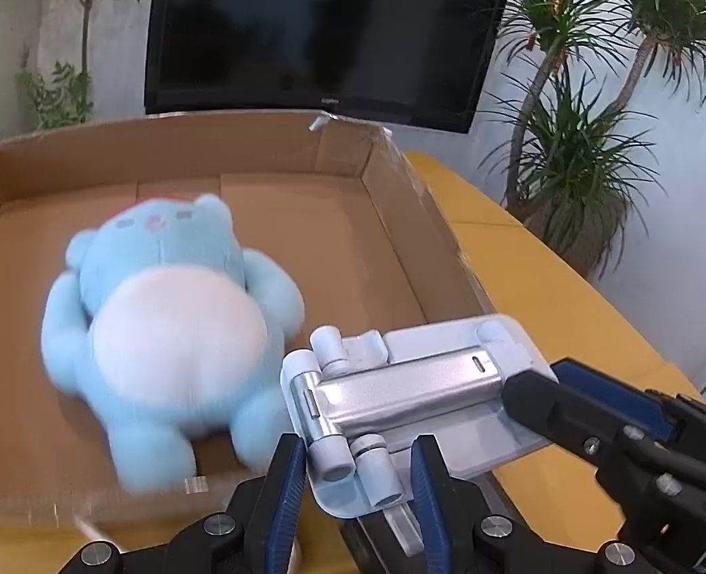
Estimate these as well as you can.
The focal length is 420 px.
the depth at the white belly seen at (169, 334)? about 21.0 cm
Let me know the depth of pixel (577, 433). about 10.9 cm
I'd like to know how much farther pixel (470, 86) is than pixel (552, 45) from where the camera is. about 22.5 cm
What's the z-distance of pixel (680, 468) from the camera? about 7.8 cm
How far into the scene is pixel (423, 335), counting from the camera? about 15.4 cm
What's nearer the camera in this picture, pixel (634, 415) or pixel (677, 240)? pixel (634, 415)
